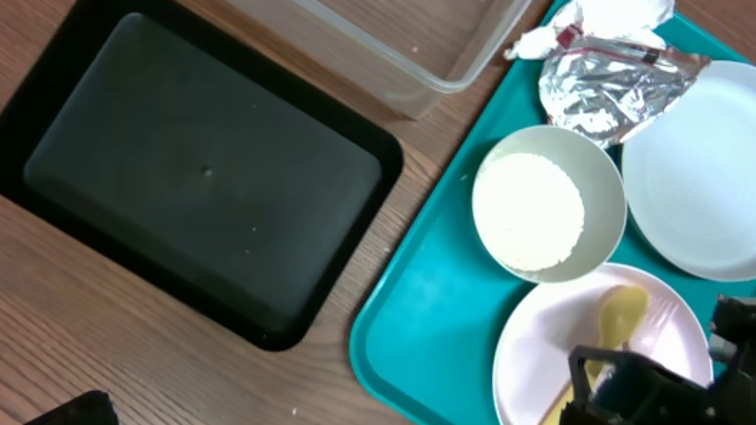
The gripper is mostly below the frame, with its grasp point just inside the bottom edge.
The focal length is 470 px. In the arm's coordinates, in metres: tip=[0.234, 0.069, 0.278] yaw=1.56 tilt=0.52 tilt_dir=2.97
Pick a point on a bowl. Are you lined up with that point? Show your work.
Bowl: pixel (548, 142)
Where the gripper would land: (304, 312)
Gap right in the picture ≈ 0.188 m
Gap up in the picture ≈ 0.135 m
Picture right, in the arm's axes = (cos(yaw), sin(yaw)) = (cos(1.56), sin(1.56)) = (0.011, 1.000)
Picture up, in the arm's axes = (-sin(yaw), cos(yaw)) = (-1.000, 0.011)
Move = gap right · picture right + gap up · picture up = 0.188 · (0.011, 1.000) + 0.135 · (-1.000, 0.011) = (-0.133, 0.189) m
Target = tip + move = (0.234, 0.069) + (-0.133, 0.189) = (0.101, 0.258) m
Length of the move = √((-0.133)² + 0.189²) = 0.231 m
Lined up (within 0.02 m)? 0.231 ≥ 0.02, so no
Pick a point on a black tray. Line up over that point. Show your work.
Black tray: pixel (167, 145)
Where the gripper would land: (304, 312)
Gap right in the picture ≈ -0.112 m
Gap up in the picture ≈ 0.133 m
Picture right, in the arm's axes = (cos(yaw), sin(yaw)) = (cos(1.56), sin(1.56)) = (0.011, 1.000)
Picture up, in the arm's axes = (-sin(yaw), cos(yaw)) = (-1.000, 0.011)
Move = gap right · picture right + gap up · picture up = -0.112 · (0.011, 1.000) + 0.133 · (-1.000, 0.011) = (-0.134, -0.111) m
Target = tip + move = (0.234, 0.069) + (-0.134, -0.111) = (0.100, -0.042) m
Length of the move = √((-0.134)² + (-0.111)²) = 0.174 m
Lined up before the move (within 0.02 m)? 0.174 ≥ 0.02, so no
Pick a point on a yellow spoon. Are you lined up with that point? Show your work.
Yellow spoon: pixel (626, 300)
Where the gripper would land: (304, 312)
Gap right in the picture ≈ 0.264 m
Gap up in the picture ≈ 0.011 m
Picture right, in the arm's axes = (cos(yaw), sin(yaw)) = (cos(1.56), sin(1.56)) = (0.011, 1.000)
Picture up, in the arm's axes = (-sin(yaw), cos(yaw)) = (-1.000, 0.011)
Move = gap right · picture right + gap up · picture up = 0.264 · (0.011, 1.000) + 0.011 · (-1.000, 0.011) = (-0.008, 0.264) m
Target = tip + move = (0.234, 0.069) + (-0.008, 0.264) = (0.226, 0.333) m
Length of the move = √((-0.008)² + 0.264²) = 0.264 m
Lined up (within 0.02 m)? 0.264 ≥ 0.02, so no
